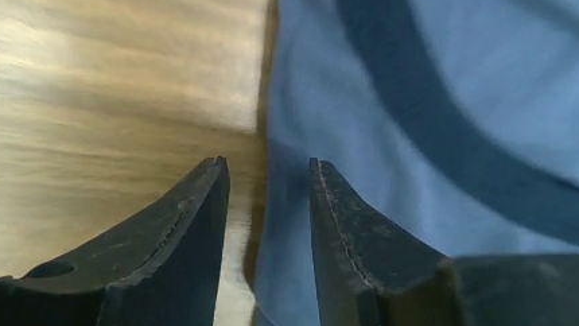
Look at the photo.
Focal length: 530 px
Input: Give me the range from the camera to the blue cloth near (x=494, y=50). Use cm. Just the number.
Output: 17.6
Input: Side of the blue cloth with respect to the end effector: left or right?
Output: right
